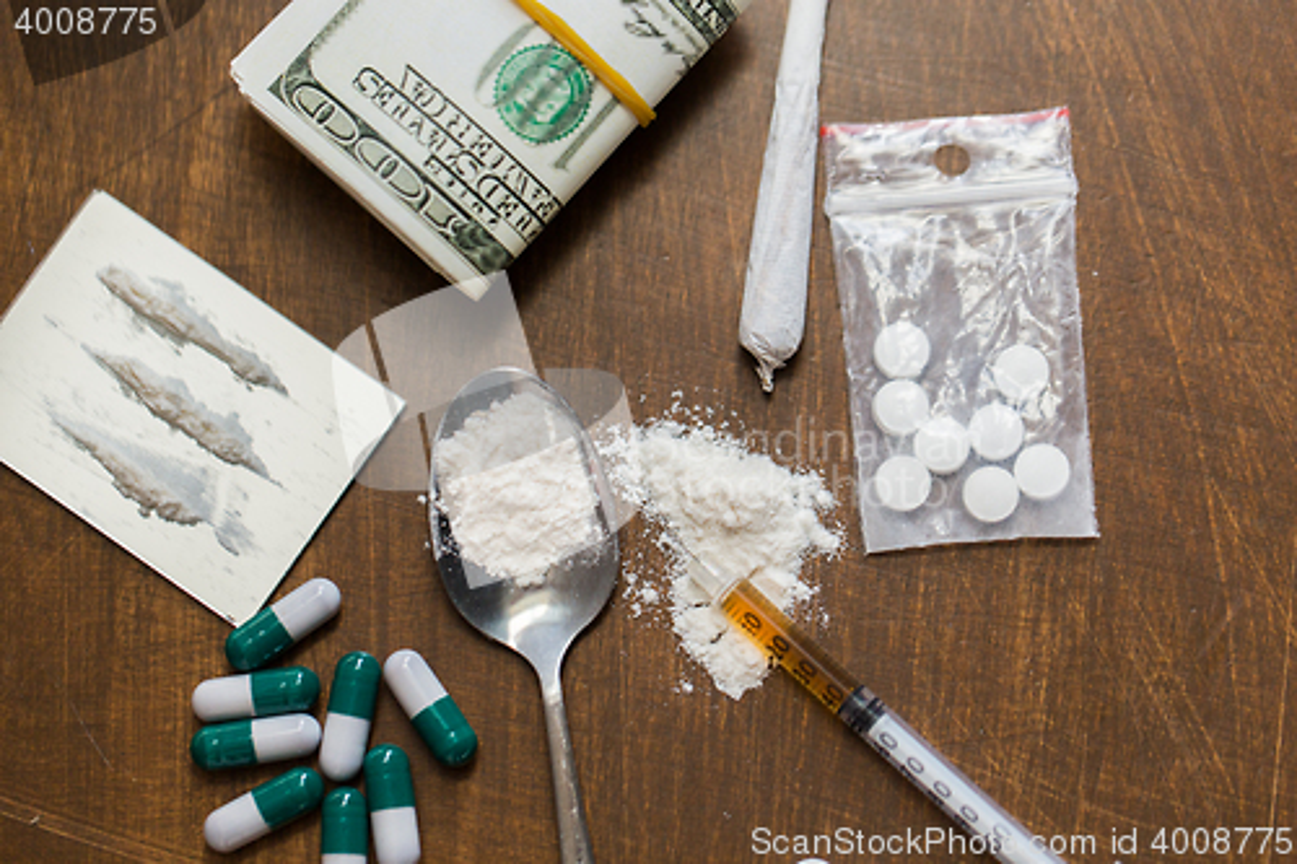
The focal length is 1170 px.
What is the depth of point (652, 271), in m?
0.193
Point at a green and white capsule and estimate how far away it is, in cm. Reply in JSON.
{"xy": [348, 717], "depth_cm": 18.6}
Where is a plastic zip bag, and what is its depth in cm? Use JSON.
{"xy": [974, 323], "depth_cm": 19.4}
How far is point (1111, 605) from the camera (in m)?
0.192
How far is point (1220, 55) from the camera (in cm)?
19.5
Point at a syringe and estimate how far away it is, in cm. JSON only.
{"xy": [872, 720], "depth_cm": 18.7}
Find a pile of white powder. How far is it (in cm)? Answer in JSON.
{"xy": [719, 533], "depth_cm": 18.9}
